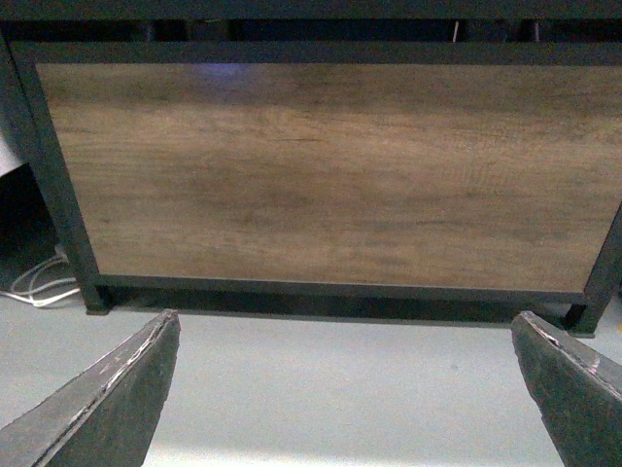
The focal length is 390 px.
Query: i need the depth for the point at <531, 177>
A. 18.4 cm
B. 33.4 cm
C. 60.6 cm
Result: C. 60.6 cm
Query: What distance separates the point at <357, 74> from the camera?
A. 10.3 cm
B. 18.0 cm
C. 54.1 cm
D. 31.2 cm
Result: C. 54.1 cm
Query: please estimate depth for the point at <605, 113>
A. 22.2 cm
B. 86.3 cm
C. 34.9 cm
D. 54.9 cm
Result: D. 54.9 cm
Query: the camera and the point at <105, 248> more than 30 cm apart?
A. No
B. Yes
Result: B. Yes
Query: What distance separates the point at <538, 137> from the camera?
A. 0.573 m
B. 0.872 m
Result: A. 0.573 m
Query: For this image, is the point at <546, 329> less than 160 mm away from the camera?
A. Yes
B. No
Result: A. Yes
